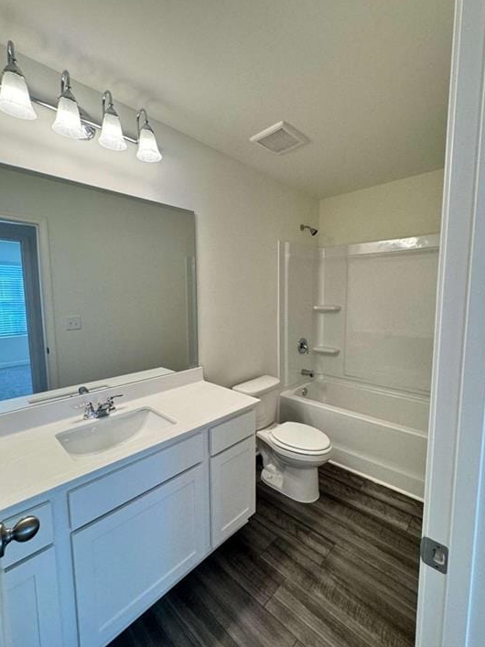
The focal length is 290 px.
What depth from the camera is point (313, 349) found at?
3.07 m

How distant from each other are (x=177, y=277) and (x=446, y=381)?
5.33 feet

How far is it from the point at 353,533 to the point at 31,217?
2.38 metres

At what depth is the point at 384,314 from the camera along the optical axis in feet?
8.80

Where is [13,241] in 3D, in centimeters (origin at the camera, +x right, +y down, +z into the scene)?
(-98, -35, 124)

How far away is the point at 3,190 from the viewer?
1.21 metres

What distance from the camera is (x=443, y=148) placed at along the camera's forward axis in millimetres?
2001

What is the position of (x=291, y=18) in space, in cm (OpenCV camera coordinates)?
(18, -114, 108)

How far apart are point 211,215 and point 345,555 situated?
220 cm

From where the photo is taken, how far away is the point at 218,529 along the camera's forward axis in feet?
4.79

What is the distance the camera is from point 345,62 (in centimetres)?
127

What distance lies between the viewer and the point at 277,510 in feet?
6.23

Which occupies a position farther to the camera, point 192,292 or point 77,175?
point 192,292

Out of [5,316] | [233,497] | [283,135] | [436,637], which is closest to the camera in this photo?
[436,637]

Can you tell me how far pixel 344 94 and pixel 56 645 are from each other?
8.28 ft

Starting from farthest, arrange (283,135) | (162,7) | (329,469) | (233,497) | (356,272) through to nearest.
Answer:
(356,272)
(329,469)
(283,135)
(233,497)
(162,7)

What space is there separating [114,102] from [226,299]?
1.28m

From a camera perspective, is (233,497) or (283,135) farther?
(283,135)

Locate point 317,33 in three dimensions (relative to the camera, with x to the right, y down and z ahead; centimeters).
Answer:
(30, -114, 114)

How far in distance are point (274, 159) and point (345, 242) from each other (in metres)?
1.18

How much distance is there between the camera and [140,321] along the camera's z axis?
1.72 m

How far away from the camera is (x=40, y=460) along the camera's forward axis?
104 centimetres
